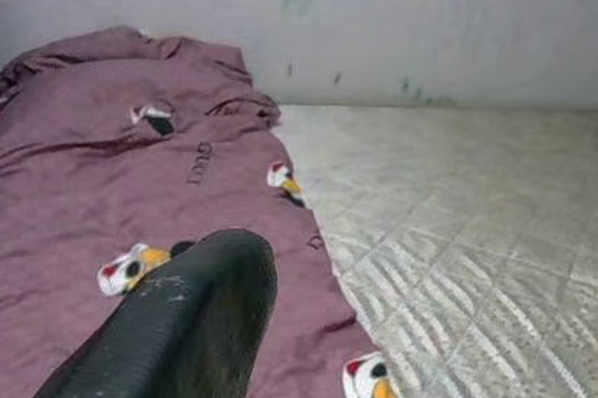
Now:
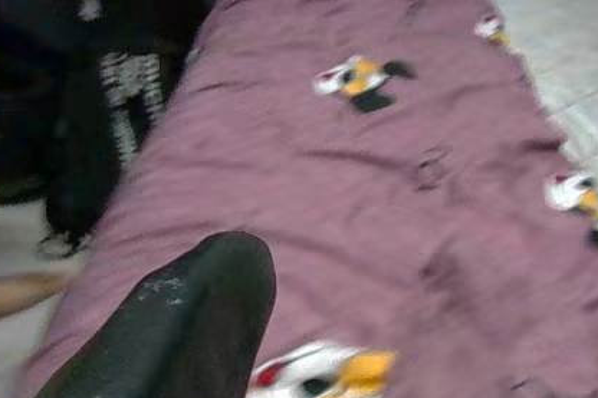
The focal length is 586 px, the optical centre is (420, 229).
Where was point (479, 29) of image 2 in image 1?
[268, 180]
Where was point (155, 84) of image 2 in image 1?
out of view
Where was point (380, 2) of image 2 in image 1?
[164, 159]
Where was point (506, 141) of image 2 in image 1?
[301, 332]
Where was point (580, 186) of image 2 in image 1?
[373, 373]
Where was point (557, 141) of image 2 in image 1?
[350, 318]
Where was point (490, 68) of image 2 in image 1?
[282, 232]
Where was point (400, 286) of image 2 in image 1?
out of view
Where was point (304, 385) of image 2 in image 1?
out of view
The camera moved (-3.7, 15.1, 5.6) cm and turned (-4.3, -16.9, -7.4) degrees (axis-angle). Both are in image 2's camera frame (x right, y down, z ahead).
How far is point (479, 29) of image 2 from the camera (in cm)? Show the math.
In image 1: (268, 180)
Lens distortion: small
Without the rotation = (268, 180) rotated by (4.3, 16.9, 7.4) degrees = (453, 129)
Parallax in y = 129 - 29 = 100 px
Pixels from centre = 129 - 229 = -100 px
Depth = (focal length * move down - pixels from centre * move ahead) / parallax = (586 * 15.1 - (-100) * 5.6) / 100 = (8848.6 - (-560)) / 100 = 9408.6 / 100 = 94.1 cm
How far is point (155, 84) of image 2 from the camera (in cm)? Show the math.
In image 1: out of view, so can't triangulate
Depth ~ 99.4 cm
